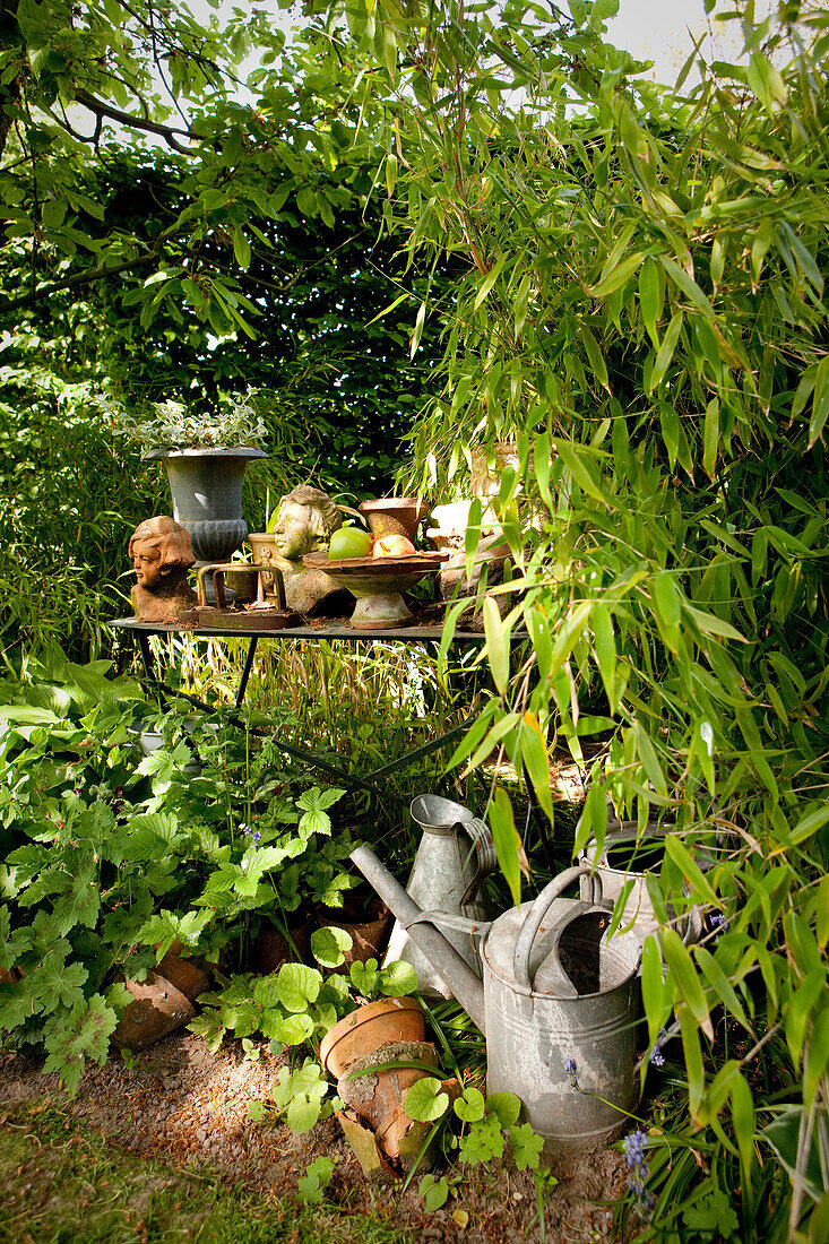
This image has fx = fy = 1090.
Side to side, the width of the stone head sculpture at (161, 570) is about 0.11 m.
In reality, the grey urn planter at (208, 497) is 0.23 m wide.
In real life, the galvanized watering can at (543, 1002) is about 0.53 m long.
